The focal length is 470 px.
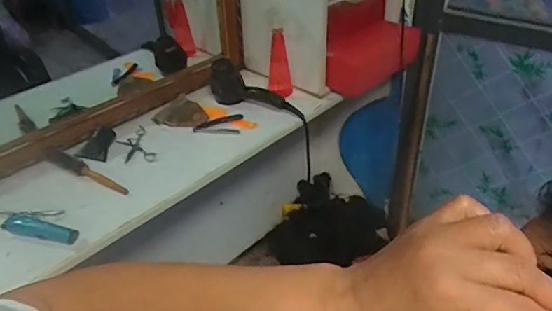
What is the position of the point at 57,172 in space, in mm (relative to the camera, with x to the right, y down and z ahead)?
(-478, 37, 1025)

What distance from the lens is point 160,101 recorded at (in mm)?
1235

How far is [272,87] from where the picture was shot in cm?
127.6

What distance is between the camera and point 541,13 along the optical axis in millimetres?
1685

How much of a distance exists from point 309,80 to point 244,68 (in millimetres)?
281

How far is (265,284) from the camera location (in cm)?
30.7

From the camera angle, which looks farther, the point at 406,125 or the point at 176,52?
the point at 406,125

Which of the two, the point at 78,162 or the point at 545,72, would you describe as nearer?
the point at 78,162

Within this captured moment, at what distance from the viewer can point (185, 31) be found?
5.569 feet

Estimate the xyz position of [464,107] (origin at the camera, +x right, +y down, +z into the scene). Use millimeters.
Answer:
(605, -154, 1510)

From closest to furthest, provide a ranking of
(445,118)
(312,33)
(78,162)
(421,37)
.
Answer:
(78,162) → (312,33) → (421,37) → (445,118)

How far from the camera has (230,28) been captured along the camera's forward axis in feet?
4.576

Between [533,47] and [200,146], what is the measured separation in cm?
96.5

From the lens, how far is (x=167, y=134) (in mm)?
1157

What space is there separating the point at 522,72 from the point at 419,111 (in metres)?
0.323

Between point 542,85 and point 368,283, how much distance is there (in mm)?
1318

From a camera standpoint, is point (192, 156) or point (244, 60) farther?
point (244, 60)

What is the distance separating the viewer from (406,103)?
1565 millimetres

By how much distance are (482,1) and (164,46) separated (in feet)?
4.002

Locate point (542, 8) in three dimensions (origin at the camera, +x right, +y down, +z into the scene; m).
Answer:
(0.946, -0.521, 1.666)

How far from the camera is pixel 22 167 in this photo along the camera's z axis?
1.014 metres

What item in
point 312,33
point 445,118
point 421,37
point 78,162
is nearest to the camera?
point 78,162

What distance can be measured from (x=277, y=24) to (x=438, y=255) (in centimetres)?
114.9
